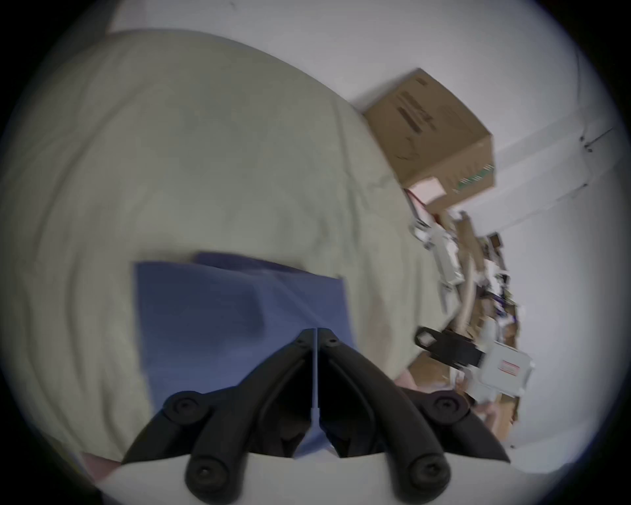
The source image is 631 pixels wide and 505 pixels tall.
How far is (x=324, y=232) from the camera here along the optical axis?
0.944 feet

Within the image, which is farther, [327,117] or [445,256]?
[445,256]

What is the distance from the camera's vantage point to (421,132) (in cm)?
65.7

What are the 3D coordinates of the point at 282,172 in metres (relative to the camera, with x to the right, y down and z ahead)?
(-0.052, -0.128, 0.276)

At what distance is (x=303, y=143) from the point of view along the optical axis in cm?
34.9

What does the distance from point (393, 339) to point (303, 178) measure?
13.33 inches

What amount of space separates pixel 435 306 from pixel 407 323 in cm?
25.7

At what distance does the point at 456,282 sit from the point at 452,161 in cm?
53.2

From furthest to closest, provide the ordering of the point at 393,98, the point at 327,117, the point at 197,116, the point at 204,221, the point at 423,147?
the point at 393,98 → the point at 423,147 → the point at 327,117 → the point at 197,116 → the point at 204,221

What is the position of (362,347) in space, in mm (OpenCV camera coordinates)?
(71, 142, 255)

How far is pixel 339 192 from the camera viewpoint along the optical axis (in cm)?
36.3

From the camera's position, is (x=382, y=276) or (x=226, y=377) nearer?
(x=226, y=377)

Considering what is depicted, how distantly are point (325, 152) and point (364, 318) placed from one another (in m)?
0.359

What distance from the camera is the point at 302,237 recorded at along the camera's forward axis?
0.836 feet

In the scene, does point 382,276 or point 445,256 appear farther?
point 445,256

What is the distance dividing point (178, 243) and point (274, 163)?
0.632 ft

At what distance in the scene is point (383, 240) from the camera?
412 mm

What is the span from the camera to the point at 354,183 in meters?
0.421

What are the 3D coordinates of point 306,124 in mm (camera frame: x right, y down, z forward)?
(-24, -318, 392)

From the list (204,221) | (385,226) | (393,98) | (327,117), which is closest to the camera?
(204,221)

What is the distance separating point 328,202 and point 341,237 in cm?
6.8

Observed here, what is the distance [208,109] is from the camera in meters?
0.218

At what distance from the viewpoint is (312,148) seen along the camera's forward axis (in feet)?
1.192
